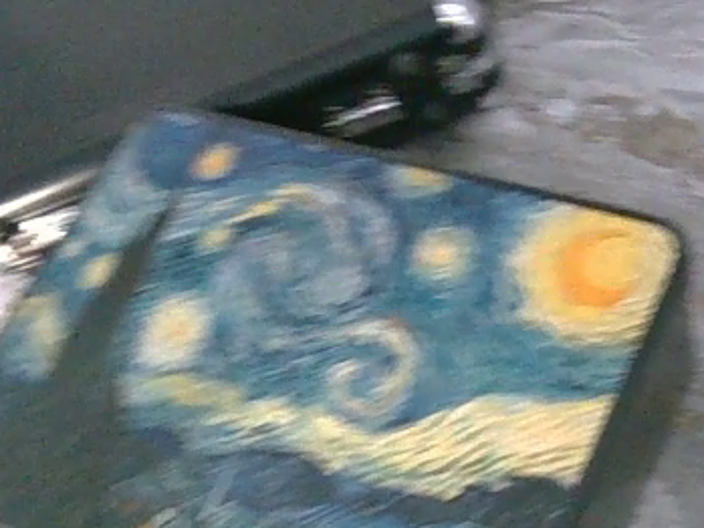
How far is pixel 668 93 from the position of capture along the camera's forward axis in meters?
0.347

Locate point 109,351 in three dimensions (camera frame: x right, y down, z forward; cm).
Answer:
(-8.9, 3.3, 29.5)

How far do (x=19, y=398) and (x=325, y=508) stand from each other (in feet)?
0.469

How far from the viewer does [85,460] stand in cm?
27.5

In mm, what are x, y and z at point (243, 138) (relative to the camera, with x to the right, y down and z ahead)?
(-42, -49, 321)

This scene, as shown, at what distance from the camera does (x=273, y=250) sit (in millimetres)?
284

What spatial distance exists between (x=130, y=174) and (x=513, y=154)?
0.558 ft

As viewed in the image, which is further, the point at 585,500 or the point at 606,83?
the point at 606,83

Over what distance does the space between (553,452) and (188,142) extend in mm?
203

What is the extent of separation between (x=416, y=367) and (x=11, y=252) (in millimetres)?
279

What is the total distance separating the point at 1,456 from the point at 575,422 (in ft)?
0.690

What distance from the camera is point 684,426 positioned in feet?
0.903

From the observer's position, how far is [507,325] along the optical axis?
0.753ft

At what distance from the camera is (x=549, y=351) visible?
220mm

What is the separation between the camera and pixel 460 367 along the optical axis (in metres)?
0.229

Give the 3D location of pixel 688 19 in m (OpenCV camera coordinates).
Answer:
(0.156, -0.113, 0.362)

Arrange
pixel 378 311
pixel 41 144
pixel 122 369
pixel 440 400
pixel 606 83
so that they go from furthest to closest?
pixel 41 144 > pixel 606 83 > pixel 122 369 > pixel 378 311 > pixel 440 400

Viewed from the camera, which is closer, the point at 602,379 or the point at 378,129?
the point at 602,379

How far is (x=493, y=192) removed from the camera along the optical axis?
0.839ft

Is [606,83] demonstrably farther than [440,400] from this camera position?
Yes

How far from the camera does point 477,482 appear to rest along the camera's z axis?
0.690ft

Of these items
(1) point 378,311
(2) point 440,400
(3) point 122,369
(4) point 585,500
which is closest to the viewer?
(4) point 585,500

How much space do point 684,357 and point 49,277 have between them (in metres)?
0.254
